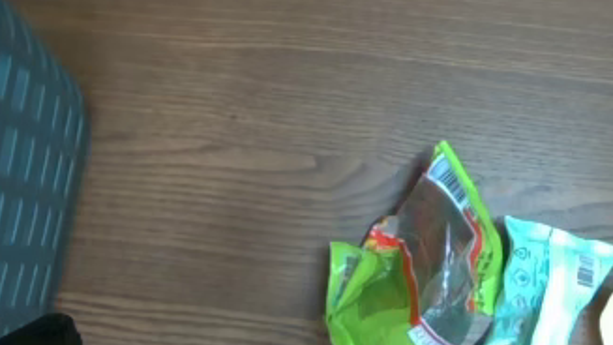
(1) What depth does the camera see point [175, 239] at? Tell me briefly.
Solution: About 48.7 cm.
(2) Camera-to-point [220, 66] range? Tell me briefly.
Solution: I'd say 51.0 cm.
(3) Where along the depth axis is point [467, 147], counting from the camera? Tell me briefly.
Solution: It's about 47.8 cm away.
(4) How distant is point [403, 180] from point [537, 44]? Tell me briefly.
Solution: Around 16.5 cm, point to point.
